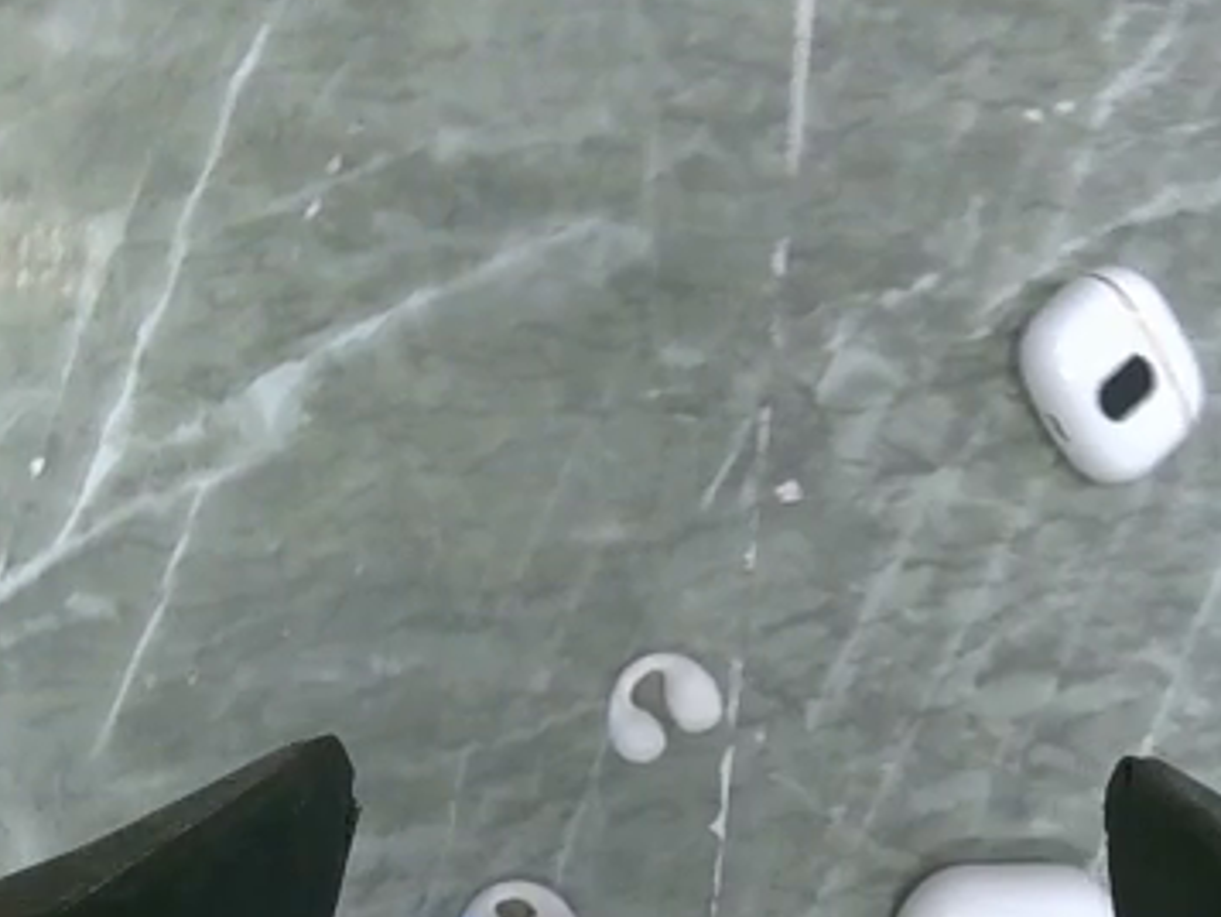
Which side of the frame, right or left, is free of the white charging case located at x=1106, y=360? left
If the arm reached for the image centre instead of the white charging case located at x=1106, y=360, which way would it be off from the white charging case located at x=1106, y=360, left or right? left
